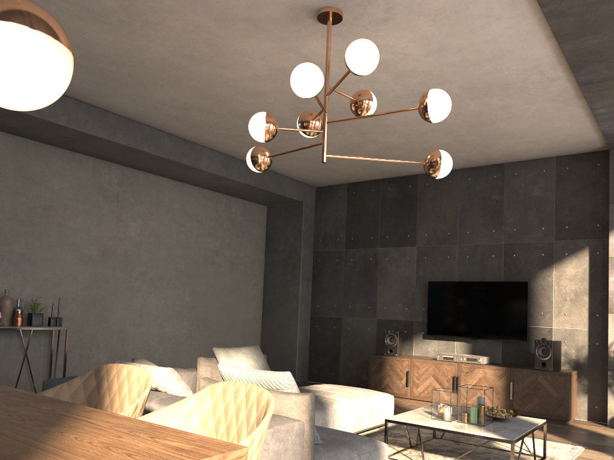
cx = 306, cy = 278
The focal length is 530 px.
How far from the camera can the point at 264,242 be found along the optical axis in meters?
8.51

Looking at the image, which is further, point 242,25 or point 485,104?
point 485,104

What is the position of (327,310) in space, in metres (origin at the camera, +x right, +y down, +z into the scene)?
(0.32, 0.49, 8.08)

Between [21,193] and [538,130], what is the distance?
5.38m

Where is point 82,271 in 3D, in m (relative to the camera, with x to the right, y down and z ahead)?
(-2.54, -0.08, 5.99)

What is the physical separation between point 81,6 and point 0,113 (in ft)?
5.93

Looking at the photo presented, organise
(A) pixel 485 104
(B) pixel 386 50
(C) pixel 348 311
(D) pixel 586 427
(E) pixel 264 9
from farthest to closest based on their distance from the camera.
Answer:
(C) pixel 348 311 > (D) pixel 586 427 > (A) pixel 485 104 > (B) pixel 386 50 > (E) pixel 264 9

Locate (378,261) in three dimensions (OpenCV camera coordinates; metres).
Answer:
(1.03, -0.25, 7.63)

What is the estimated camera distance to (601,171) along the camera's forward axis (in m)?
6.00

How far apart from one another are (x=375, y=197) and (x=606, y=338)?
3.49 metres

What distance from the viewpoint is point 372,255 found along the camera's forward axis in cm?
769

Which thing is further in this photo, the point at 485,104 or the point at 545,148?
the point at 545,148

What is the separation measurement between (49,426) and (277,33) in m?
3.25

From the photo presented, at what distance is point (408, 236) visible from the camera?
7366mm

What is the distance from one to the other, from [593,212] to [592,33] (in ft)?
9.80

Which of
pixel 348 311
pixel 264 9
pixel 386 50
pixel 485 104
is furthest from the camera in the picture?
pixel 348 311

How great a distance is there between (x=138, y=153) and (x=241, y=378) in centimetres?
390

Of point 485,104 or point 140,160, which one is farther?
point 140,160

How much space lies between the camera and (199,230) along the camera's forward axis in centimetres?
741

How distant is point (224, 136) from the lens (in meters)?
6.11

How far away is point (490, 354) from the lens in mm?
6585

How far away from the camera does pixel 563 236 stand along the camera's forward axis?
619 cm

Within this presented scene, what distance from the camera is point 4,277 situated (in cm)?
532
